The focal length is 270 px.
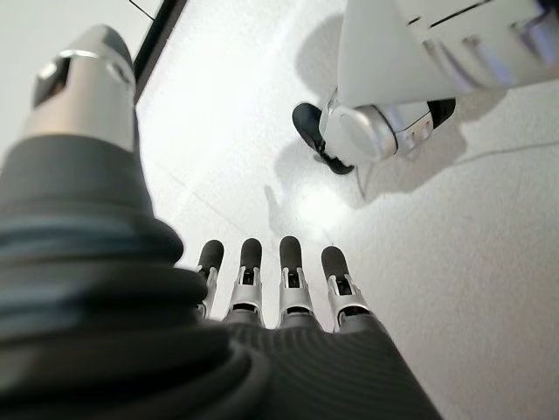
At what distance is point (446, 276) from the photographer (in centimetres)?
59.2

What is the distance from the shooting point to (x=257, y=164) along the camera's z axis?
65.3 centimetres

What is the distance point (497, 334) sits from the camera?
22.90 inches

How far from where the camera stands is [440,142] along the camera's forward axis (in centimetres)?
56.9

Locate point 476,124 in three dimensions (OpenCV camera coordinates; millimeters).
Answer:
(422, -138, 553)

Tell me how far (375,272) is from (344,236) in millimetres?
102

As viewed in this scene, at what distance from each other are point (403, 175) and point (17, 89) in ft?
2.418

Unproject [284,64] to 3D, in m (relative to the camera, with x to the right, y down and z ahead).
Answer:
(0.050, -0.288, 0.611)

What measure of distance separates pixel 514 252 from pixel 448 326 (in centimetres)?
20.1

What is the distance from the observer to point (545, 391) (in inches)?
22.81

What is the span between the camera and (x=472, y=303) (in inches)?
23.08

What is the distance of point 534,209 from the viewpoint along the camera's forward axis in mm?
546

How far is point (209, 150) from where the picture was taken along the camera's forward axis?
26.25 inches

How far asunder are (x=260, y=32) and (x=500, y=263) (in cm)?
69.5

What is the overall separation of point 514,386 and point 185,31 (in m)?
1.057

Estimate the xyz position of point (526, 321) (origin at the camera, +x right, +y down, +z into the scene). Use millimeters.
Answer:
(532, 255, 566)

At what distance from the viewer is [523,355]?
0.575m

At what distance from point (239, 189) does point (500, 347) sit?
0.644 m
